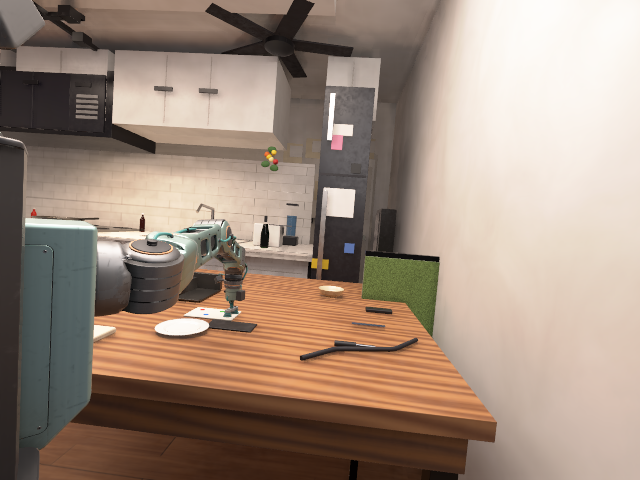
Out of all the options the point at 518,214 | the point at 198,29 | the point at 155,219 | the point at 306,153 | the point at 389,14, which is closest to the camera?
the point at 518,214

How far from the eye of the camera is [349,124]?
2.582m

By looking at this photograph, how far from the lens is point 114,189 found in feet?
12.835

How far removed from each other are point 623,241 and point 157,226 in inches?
163.96

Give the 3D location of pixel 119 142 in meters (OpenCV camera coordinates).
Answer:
(-2.093, -1.018, 3.326)

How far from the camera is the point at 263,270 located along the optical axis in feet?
9.498

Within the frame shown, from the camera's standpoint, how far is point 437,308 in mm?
1779

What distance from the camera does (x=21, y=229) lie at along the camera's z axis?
27.6 cm

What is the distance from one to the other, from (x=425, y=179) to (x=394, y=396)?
71.23 inches

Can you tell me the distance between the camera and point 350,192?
2.592 m

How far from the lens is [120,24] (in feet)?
9.550

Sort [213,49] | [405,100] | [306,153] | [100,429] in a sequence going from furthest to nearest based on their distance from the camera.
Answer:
1. [306,153]
2. [405,100]
3. [213,49]
4. [100,429]

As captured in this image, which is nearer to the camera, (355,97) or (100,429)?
(100,429)

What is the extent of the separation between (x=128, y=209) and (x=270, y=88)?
92.37 inches

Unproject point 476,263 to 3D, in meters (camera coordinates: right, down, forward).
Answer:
(0.645, 0.097, 1.314)

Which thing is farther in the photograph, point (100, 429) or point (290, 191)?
point (290, 191)

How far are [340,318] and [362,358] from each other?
16.38 inches

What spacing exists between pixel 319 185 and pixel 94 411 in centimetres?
209.1

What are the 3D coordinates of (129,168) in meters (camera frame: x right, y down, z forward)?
(-2.322, -0.871, 3.884)

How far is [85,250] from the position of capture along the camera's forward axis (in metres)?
0.386

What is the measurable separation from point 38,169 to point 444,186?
15.665ft

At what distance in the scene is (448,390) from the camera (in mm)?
854

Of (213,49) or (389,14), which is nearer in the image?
(389,14)
